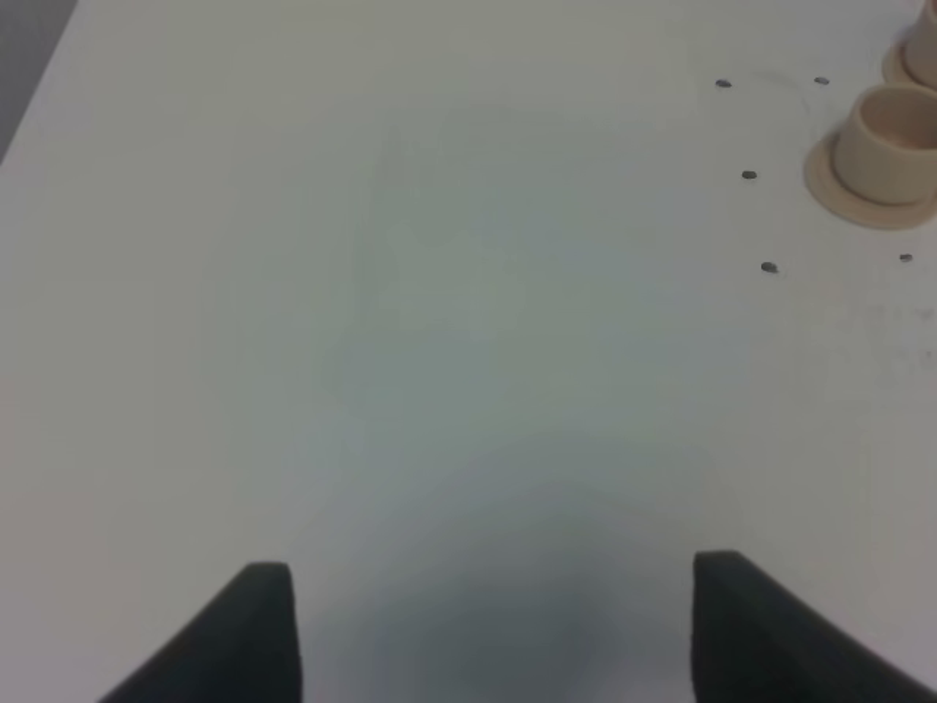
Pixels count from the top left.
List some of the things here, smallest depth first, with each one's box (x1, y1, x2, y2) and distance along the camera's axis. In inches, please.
1. beige cup: [832, 83, 937, 205], 14.4 in
2. beige saucer: [804, 135, 937, 230], 16.1 in
3. beige cup: [903, 0, 937, 89], 17.0 in
4. beige saucer: [883, 41, 927, 88], 17.7 in

